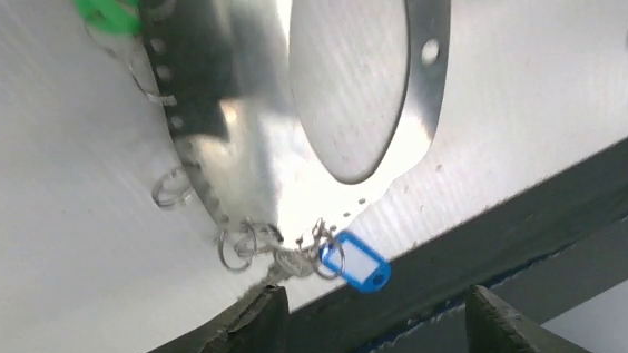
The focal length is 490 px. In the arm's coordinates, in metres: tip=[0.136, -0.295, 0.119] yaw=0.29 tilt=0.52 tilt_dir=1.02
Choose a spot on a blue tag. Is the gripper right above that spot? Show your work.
Blue tag: pixel (364, 270)
Spot straight below the gripper: (303, 186)
Error right in the picture ≈ 0.031 m
Error up in the picture ≈ -0.055 m
Picture right, in the arm's axes = (cos(yaw), sin(yaw)) = (cos(0.29), sin(0.29)) = (0.958, 0.286)
Picture up, in the arm's axes = (-sin(yaw), cos(yaw)) = (-0.286, 0.958)
Move = error right × picture right + error up × picture up = 0.031 × (0.958, 0.286) + (-0.055) × (-0.286, 0.958) = (0.045, -0.044) m
Goal = tip + move = (0.136, -0.295) + (0.045, -0.044) = (0.181, -0.339) m
Length of the move = √(0.045² + (-0.044)²) = 0.063 m
Lined up (within 0.02 m)? 0.063 ≥ 0.02, so no
